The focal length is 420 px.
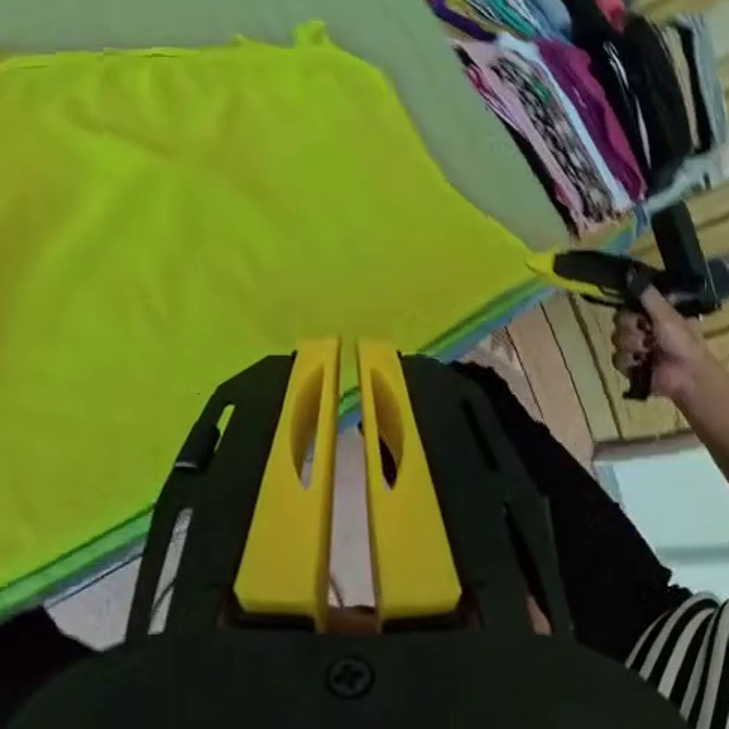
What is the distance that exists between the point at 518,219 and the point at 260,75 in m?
0.426

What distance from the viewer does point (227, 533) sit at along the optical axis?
71 millimetres

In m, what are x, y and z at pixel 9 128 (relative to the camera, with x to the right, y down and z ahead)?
(-0.223, -0.149, 0.180)

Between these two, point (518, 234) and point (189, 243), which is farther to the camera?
point (518, 234)

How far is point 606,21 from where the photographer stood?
34.89 inches

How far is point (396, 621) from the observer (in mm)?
61

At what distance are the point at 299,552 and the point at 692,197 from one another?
1.777 metres

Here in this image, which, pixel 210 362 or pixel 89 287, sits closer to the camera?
pixel 89 287

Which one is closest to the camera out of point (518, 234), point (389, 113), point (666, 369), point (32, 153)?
point (32, 153)

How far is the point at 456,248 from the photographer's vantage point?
410 millimetres

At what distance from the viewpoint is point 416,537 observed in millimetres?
72

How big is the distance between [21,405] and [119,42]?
294 mm

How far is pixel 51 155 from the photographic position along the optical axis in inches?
7.76

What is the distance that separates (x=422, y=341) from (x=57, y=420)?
0.278m

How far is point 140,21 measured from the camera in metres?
0.260

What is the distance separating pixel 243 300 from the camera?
263 mm

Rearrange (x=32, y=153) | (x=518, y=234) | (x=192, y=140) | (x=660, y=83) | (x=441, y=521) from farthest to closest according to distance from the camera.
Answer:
1. (x=660, y=83)
2. (x=518, y=234)
3. (x=192, y=140)
4. (x=32, y=153)
5. (x=441, y=521)

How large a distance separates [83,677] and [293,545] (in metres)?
0.042

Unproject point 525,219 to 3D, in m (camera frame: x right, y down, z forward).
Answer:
(0.255, -0.227, 0.611)

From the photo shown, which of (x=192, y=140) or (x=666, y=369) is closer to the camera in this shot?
(x=192, y=140)

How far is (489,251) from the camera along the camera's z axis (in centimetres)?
44.1

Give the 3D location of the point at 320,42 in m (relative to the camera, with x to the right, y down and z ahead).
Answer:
(-0.047, -0.364, 0.392)

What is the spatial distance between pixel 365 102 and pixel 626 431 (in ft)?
6.157
